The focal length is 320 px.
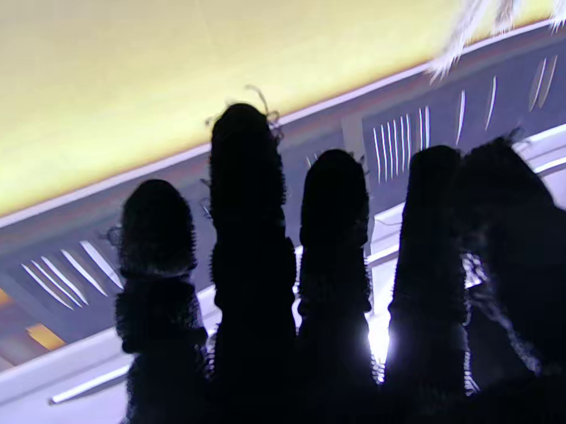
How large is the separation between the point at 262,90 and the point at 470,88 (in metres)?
0.298

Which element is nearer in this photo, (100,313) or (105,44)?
(105,44)

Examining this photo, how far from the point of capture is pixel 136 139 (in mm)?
348

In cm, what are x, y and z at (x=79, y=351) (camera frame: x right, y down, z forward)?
(-28.2, 19.5, 45.5)

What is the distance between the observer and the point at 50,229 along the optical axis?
1.182 feet

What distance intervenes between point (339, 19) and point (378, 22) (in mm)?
49

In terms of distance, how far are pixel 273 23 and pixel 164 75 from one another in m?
0.124

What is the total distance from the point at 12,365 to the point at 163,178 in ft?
1.080

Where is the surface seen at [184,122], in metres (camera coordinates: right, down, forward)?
(-0.105, -0.097, 0.355)

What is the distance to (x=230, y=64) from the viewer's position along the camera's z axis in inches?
13.56

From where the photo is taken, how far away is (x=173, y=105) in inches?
13.55

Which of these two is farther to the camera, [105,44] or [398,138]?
[398,138]

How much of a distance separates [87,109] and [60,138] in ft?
0.127

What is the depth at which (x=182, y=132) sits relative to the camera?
0.360 meters

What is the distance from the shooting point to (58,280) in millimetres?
391

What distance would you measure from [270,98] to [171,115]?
111 mm

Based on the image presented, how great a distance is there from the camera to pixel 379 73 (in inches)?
15.55

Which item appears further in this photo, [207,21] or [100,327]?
[100,327]

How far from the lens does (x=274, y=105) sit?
1.244 ft

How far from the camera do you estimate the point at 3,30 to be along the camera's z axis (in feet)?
0.915

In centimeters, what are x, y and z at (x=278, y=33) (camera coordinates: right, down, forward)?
(-0.4, -19.1, 34.6)
